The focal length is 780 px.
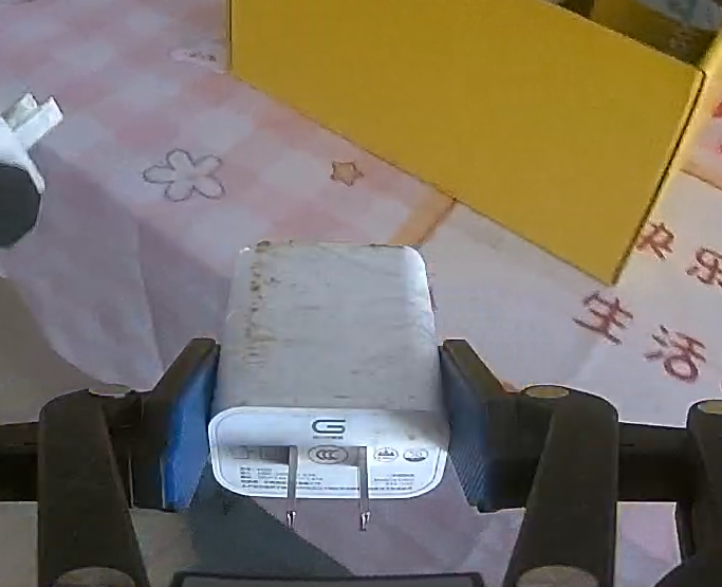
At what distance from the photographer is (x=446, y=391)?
0.412ft

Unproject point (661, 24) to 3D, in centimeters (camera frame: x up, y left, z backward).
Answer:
(13.8, -16.2, -38.2)

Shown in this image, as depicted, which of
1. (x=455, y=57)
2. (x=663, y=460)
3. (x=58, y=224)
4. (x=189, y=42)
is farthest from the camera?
(x=189, y=42)

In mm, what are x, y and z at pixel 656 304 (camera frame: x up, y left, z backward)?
(-8, -136, -347)

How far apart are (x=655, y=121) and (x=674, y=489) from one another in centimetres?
22.6

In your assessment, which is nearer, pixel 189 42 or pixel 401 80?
pixel 401 80

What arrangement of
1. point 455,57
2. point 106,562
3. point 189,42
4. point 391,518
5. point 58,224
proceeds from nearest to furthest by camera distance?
point 106,562, point 455,57, point 391,518, point 58,224, point 189,42

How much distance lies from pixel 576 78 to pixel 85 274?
27.0 centimetres

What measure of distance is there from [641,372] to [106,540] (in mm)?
291

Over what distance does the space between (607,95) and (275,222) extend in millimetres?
156

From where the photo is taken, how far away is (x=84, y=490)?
0.07m

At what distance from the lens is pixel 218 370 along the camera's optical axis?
12.9cm

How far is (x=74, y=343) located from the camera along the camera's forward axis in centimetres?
47.6

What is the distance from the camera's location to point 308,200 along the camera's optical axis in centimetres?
36.5

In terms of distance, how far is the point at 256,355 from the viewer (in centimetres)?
13.0

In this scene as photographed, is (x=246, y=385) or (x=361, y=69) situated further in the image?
(x=361, y=69)

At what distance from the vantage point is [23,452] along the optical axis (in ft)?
0.29

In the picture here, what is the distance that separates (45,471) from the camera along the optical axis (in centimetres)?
7.7

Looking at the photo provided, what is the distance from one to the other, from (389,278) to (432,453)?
0.04 meters

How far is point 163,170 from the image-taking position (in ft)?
1.21

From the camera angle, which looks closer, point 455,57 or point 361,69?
point 455,57

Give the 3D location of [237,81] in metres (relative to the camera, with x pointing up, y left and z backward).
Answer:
(0.115, 0.068, -0.419)

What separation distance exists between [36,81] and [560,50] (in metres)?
0.28
